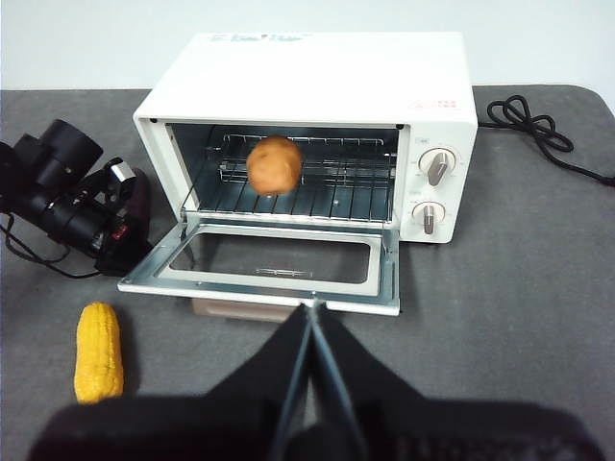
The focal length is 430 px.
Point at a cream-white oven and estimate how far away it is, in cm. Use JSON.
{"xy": [316, 77], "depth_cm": 49.7}
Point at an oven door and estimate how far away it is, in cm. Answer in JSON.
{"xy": [258, 289], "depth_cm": 45.7}
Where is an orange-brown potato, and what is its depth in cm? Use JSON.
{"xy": [275, 165], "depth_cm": 49.9}
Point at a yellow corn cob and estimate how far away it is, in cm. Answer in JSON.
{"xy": [98, 352], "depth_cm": 45.2}
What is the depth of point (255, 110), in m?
0.455
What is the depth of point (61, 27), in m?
0.834
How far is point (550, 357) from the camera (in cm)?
46.3
